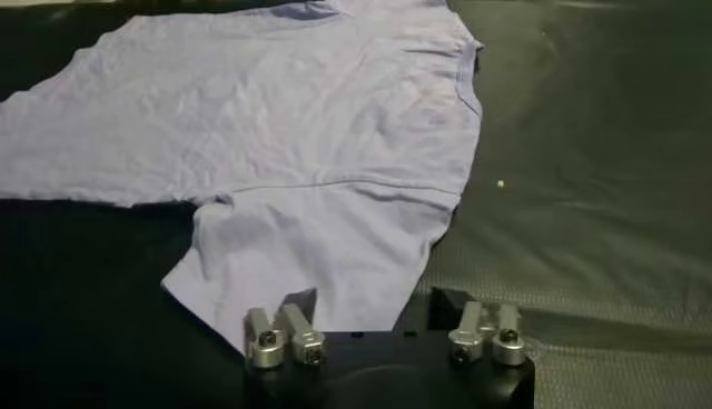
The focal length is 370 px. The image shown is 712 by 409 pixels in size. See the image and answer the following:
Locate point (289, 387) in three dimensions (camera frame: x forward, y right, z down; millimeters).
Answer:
(131, -25, 64)

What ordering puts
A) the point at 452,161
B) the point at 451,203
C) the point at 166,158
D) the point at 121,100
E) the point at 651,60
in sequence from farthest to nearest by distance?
the point at 121,100 → the point at 651,60 → the point at 166,158 → the point at 452,161 → the point at 451,203

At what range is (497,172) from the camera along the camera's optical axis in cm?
30.2

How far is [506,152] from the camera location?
31.7 centimetres

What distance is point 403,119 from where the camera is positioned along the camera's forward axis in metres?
0.345

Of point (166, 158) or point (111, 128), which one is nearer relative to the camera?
point (166, 158)

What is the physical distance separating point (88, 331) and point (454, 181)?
28.3 cm

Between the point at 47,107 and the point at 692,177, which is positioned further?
the point at 47,107

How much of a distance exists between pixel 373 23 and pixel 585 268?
408 mm

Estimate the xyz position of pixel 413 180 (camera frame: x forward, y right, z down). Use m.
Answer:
(0.295, 0.044, -0.024)

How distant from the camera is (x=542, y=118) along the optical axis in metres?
0.343

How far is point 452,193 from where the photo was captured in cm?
28.6

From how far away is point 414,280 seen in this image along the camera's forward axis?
0.839 feet

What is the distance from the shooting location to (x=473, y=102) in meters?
0.360

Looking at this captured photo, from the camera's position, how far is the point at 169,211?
308 mm

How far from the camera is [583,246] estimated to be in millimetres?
249

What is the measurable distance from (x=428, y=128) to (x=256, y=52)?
27.4cm

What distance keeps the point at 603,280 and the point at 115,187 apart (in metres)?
0.395

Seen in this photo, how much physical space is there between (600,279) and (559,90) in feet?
0.723

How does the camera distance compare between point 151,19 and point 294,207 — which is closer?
point 294,207

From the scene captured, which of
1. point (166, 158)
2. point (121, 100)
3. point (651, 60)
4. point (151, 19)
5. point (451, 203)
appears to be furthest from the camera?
point (151, 19)

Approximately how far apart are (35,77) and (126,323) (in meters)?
0.472

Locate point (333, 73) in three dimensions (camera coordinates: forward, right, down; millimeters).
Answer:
(423, -29, -158)
